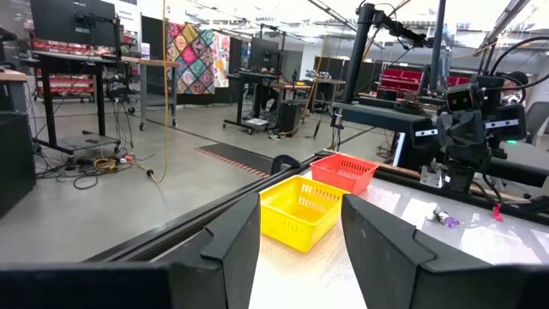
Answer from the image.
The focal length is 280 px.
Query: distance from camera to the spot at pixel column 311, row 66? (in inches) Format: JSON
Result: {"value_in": 203.7}
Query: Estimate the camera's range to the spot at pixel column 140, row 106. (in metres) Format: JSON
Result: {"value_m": 4.253}
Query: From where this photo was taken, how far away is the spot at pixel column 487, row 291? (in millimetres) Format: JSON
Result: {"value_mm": 42}
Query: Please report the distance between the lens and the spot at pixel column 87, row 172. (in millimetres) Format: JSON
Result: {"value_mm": 2537}
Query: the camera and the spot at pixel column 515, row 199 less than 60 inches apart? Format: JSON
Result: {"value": true}
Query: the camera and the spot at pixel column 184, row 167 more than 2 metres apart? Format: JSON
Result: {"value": true}
